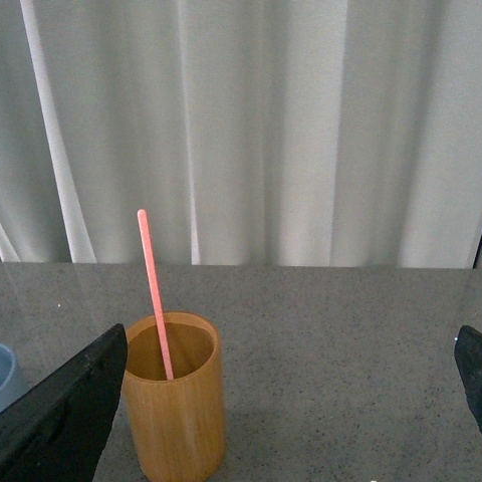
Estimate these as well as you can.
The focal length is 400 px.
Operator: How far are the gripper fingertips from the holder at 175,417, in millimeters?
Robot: About 227 millimeters
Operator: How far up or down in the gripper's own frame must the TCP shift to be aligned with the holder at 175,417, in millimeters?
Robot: 186 millimeters down
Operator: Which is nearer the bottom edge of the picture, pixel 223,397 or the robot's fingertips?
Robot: Pixel 223,397
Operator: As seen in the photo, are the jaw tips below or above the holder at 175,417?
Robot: Above
